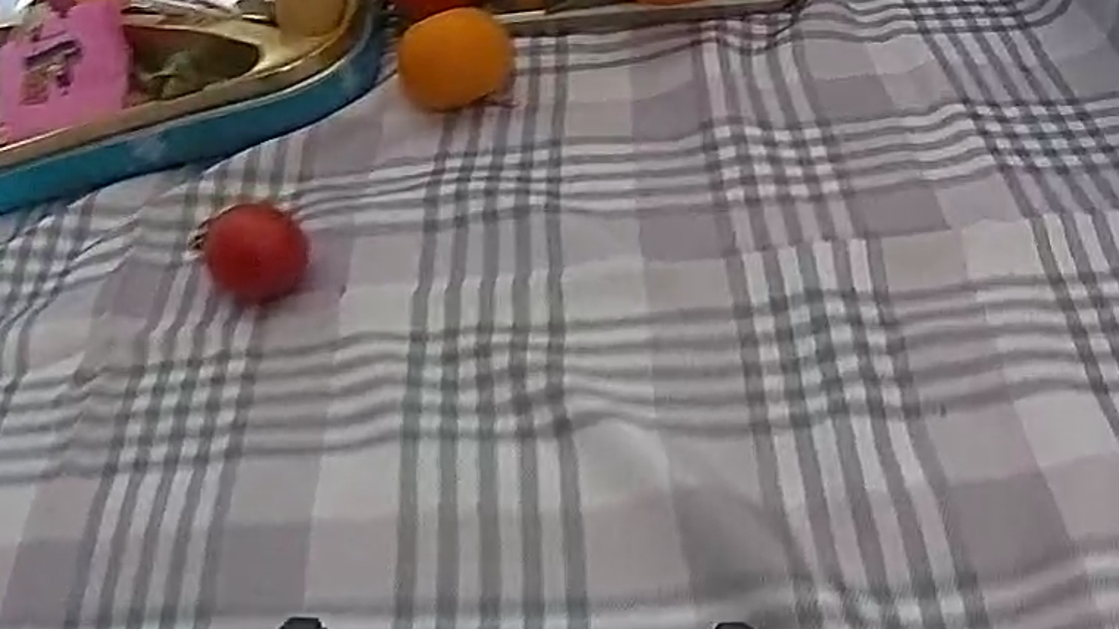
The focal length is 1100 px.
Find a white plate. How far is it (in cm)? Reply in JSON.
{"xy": [685, 5], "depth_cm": 42.7}
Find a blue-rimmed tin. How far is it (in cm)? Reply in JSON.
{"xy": [83, 174], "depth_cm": 43.0}
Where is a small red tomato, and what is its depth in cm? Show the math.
Pixel: (256, 249)
Opposite edges: (230, 208), (281, 299)
Apparent size = √((281 - 230)² + (299 - 208)²) = 104 px
Actual size ≈ 3.5 cm
Depth = focal length × actual size / apparent size = 1100 × 3.5 / 104 = 37.0 cm
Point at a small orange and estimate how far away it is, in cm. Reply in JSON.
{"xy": [458, 59], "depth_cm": 40.6}
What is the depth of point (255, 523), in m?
0.297
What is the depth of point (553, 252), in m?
0.352
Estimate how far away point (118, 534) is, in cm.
30.5
